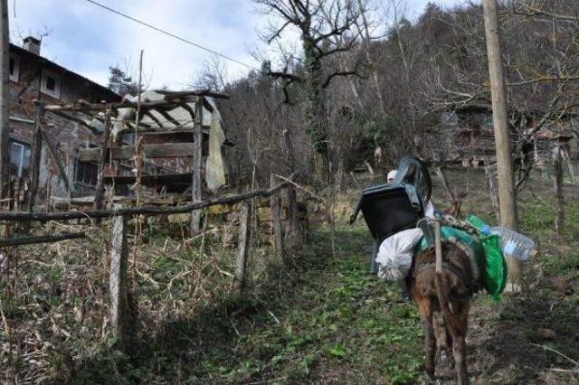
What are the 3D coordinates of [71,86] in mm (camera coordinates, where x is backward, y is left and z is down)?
(-22781, 9635, -4707)

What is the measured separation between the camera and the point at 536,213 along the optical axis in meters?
13.5

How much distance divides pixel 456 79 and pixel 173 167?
53.2 feet

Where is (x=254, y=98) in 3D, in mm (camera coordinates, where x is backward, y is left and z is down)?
(-29672, 2009, -5401)

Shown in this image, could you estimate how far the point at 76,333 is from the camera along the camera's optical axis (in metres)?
4.28

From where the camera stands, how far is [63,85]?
2241 cm

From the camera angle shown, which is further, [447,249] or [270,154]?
[270,154]

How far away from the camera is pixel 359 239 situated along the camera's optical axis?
11.0 m

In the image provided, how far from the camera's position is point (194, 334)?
5.20m

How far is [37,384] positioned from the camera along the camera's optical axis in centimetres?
371

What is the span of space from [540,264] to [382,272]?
4.92 meters

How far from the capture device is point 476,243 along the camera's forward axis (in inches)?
188

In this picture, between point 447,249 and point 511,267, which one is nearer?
point 447,249

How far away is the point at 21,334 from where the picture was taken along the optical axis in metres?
3.98

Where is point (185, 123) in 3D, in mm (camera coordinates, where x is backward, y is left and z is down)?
(-11625, 2361, -1564)

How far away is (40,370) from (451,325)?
3.26m

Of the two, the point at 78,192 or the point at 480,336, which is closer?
the point at 480,336

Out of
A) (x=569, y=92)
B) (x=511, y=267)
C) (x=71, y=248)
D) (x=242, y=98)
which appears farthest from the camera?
(x=242, y=98)

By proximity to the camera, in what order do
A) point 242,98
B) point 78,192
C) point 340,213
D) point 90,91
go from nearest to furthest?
point 340,213, point 78,192, point 90,91, point 242,98

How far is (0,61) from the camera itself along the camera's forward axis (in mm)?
7590

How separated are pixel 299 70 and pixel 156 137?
491 inches

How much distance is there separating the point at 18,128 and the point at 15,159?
116cm

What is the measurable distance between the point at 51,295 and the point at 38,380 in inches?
56.7
